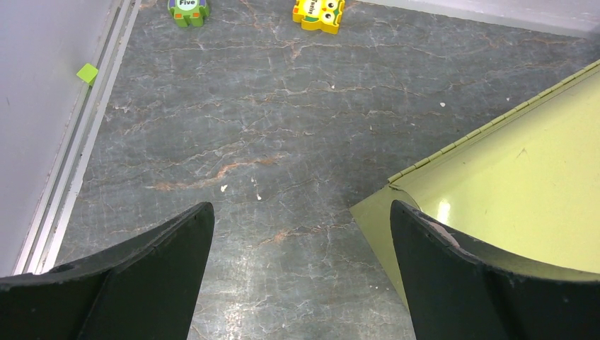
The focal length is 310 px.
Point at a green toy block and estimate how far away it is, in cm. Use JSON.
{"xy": [194, 14], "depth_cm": 43.3}
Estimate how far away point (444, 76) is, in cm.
44.4
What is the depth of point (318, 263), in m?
0.380
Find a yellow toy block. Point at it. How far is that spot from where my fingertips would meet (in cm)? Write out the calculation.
Where the fingertips would meet: at (300, 209), depth ≈ 14.9 cm
Yellow toy block: at (309, 15), depth ≈ 43.8 cm
Forward = object depth − fingertip depth = 43.8 − 14.9 = 28.9 cm
Right of the fingertips ≈ 0.9 cm
Down from the fingertips ≈ -24.1 cm
Distance = √(forward² + right² + down²) = √(28.9² + 0.9² + (-24.1)²) = 37.6 cm
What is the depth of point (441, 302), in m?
0.095
